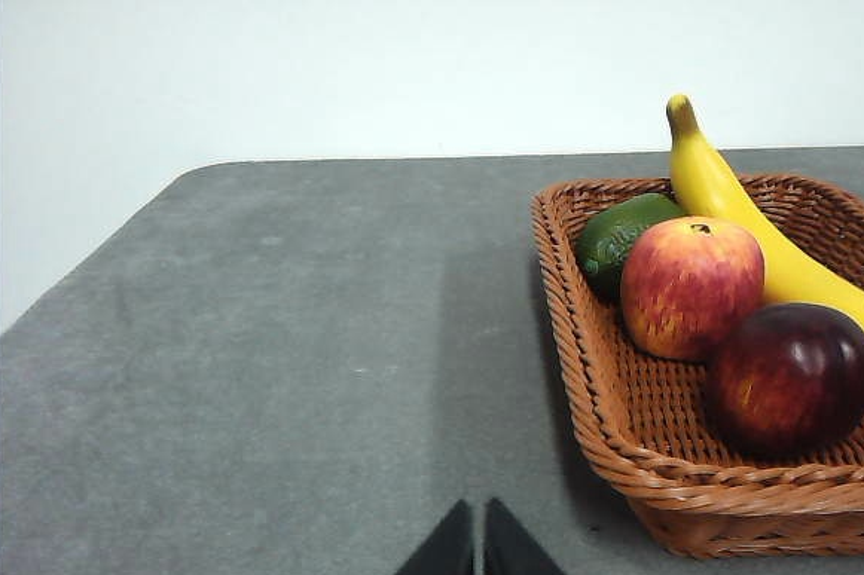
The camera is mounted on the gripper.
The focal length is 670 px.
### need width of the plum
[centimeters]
6.8 cm

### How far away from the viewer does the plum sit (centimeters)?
26.0 cm

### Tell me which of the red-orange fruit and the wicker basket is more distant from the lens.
the red-orange fruit

